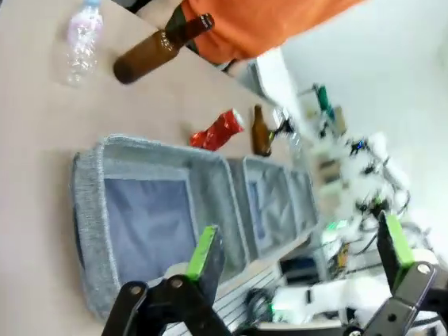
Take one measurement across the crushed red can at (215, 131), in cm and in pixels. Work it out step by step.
True size ≈ 4.5 cm
Edge pixels: (211, 125), (224, 143)
Size in the image = sqrt((224 - 211)^2 + (143 - 125)^2) = 22 px
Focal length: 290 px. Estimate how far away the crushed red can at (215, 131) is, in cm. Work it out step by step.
Distance from the camera = focal length * true size / size in the image = 290 * 4.5 / 22 = 59.3 cm
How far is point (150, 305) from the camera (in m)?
0.087
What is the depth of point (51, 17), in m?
0.336
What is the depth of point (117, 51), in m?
0.467
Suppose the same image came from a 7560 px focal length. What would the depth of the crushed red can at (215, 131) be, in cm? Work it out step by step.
Distance from the camera = focal length * true size / size in the image = 7560 * 4.5 / 22 = 1546.4 cm
